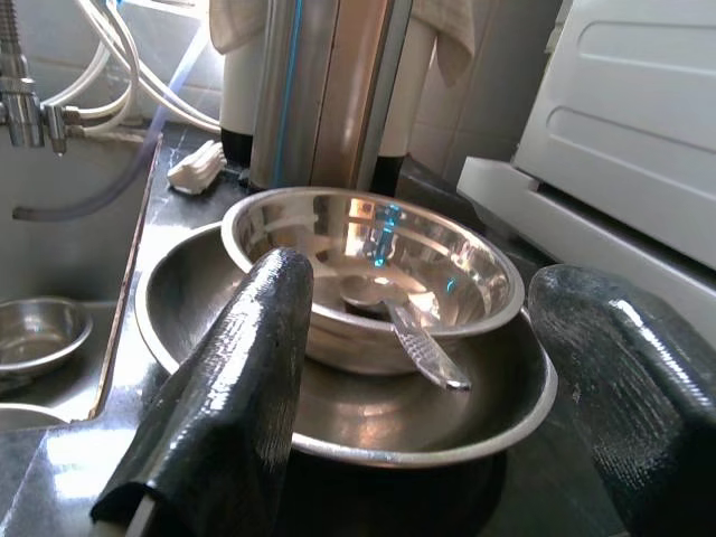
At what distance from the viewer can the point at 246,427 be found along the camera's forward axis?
0.056 m

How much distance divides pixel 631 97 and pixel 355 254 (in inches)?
12.99

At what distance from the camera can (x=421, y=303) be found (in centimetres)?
24.8

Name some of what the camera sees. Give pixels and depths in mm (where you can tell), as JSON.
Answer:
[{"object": "spoon", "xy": [397, 320]}, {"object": "wider steel pan", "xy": [346, 413], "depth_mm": 187}, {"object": "steel bowl", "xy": [374, 275], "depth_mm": 260}]

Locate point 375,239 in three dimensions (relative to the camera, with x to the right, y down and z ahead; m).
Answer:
(0.010, -0.012, 0.263)

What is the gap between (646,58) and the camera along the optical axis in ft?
1.314

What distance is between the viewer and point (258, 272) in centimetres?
8.3

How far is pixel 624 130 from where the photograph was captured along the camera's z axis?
41.4 cm

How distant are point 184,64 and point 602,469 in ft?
1.783

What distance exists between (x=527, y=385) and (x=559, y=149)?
0.372m

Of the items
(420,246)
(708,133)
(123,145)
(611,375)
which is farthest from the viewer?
(123,145)

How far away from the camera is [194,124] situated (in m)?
0.476

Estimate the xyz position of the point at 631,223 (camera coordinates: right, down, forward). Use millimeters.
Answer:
(247, -34, 402)

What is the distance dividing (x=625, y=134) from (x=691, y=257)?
13.0cm

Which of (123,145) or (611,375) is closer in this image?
(611,375)

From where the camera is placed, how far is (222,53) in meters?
0.413

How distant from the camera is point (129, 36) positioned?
1.281 feet

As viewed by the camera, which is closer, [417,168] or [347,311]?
[347,311]
